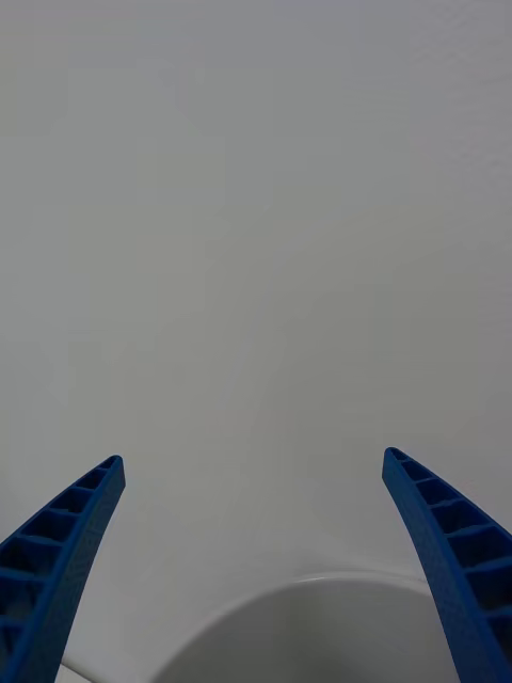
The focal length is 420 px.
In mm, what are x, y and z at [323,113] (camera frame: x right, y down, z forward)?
(36, -119, 215)

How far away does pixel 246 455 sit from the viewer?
254 mm

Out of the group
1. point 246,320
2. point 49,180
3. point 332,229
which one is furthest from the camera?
point 49,180

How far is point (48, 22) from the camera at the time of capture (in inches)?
11.10

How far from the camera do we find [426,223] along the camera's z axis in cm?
20.2

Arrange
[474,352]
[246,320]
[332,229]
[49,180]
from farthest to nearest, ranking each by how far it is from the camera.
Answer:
[49,180] > [246,320] > [332,229] > [474,352]

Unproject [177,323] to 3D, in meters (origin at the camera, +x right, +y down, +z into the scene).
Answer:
(-0.048, -0.012, 0.264)

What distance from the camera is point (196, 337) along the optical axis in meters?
0.259

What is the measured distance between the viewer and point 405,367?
21.2 centimetres

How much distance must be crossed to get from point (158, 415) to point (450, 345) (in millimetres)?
184

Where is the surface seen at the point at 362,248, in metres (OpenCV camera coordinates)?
(0.055, -0.049, 0.215)

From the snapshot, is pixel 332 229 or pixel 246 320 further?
pixel 246 320

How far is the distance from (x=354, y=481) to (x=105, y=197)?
9.25 inches

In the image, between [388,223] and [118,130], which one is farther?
[118,130]

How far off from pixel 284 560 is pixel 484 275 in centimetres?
19.9

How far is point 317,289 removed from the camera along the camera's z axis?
0.744 feet

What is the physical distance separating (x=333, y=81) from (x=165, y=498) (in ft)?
0.894

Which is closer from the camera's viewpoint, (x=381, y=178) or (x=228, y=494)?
(x=381, y=178)

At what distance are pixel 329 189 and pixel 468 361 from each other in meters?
0.111

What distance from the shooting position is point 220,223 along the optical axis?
0.241 meters

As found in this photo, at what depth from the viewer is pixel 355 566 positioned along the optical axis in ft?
0.764

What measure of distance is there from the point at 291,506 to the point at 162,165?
8.57 inches

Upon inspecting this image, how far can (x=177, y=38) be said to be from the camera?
9.47 inches
